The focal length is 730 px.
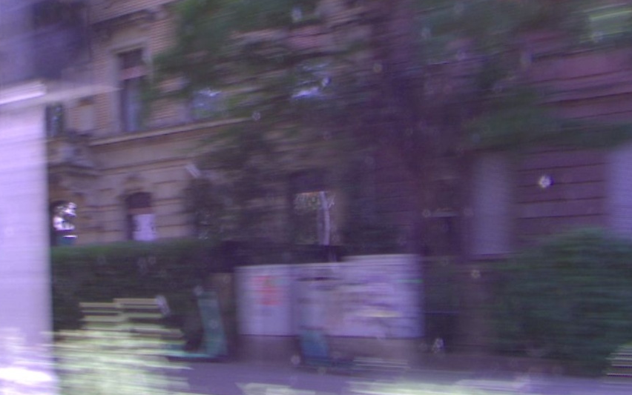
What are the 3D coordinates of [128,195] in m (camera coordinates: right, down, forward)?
(-5.30, -0.05, 20.43)

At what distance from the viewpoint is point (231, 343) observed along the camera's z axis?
1107cm

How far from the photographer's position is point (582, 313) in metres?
8.73

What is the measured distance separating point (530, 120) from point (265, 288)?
168 inches

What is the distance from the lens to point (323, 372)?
9685 mm

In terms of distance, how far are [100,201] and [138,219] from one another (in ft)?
4.05

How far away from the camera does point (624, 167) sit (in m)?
14.6

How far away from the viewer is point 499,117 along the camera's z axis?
8378mm

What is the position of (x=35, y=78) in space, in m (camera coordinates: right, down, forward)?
(-1.16, -0.46, 3.00)

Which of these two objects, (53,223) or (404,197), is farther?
(53,223)

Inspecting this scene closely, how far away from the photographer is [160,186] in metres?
19.7

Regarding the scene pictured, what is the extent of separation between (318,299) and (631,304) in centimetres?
371

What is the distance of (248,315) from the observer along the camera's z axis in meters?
10.6

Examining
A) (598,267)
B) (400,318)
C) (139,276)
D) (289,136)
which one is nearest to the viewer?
(598,267)

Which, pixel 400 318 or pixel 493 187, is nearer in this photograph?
pixel 400 318

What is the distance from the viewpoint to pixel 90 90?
3.11 meters

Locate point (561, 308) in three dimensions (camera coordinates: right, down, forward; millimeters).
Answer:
(2890, 1281, 8718)

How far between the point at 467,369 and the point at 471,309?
2.45ft

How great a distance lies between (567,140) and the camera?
9306 mm

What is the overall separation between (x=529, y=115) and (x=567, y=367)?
293 centimetres

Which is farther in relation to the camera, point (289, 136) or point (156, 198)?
point (156, 198)

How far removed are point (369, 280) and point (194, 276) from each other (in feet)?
10.1

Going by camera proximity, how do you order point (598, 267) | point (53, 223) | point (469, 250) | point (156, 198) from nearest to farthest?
point (598, 267) → point (469, 250) → point (156, 198) → point (53, 223)
